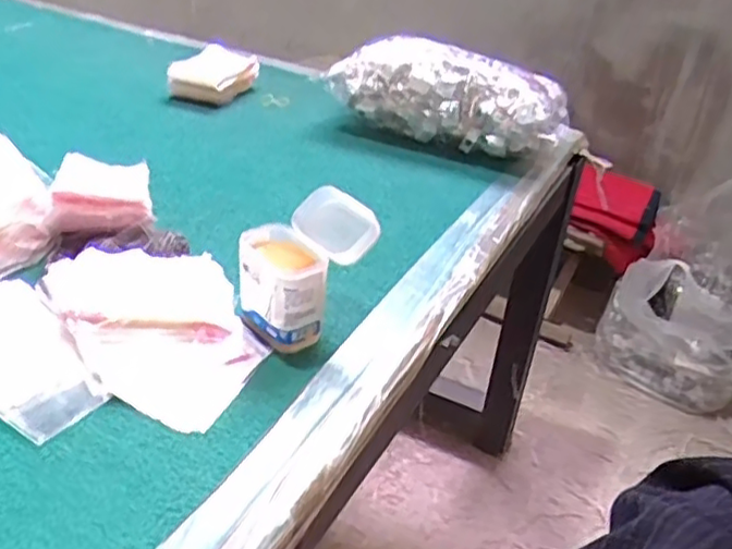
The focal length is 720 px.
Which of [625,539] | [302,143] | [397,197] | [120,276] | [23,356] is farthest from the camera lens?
[302,143]

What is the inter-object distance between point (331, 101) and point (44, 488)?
24.39 inches

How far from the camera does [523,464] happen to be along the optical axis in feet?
4.092

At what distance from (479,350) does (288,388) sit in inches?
42.16

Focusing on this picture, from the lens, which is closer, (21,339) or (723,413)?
(21,339)

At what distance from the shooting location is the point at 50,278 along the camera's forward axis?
515 mm

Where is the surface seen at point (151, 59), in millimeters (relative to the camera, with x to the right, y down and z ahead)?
(-315, -316, 1057)

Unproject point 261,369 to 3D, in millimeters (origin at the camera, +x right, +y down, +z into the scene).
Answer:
(-73, 66, 501)

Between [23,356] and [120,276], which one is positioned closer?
[23,356]

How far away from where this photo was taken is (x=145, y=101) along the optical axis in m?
0.922

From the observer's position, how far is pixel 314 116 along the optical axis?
89.8 centimetres

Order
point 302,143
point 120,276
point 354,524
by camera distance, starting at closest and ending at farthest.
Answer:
point 120,276
point 302,143
point 354,524

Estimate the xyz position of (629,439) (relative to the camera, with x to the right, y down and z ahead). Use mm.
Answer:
(489, 307, 1337)

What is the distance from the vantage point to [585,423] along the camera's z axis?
137.7cm

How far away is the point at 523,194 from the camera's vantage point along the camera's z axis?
0.797 m

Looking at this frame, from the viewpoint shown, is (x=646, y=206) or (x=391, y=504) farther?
(x=646, y=206)

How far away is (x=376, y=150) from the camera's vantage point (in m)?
0.835

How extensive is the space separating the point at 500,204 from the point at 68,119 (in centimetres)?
51.5

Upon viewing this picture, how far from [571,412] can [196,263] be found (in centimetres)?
102.9

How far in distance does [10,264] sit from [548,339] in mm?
1194

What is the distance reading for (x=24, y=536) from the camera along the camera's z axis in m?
0.367

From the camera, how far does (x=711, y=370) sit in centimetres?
137.9

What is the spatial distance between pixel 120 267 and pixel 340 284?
174 millimetres
